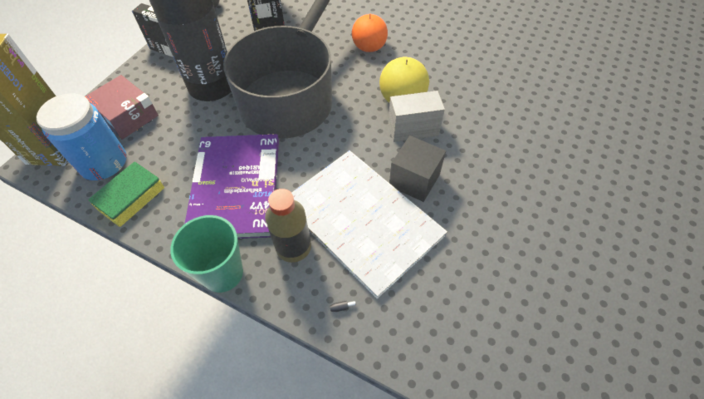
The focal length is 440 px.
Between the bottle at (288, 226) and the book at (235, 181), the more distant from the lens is the book.
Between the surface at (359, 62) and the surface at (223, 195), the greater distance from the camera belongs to the surface at (359, 62).
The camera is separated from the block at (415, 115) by 0.684 m.
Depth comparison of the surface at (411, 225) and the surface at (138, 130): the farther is the surface at (138, 130).
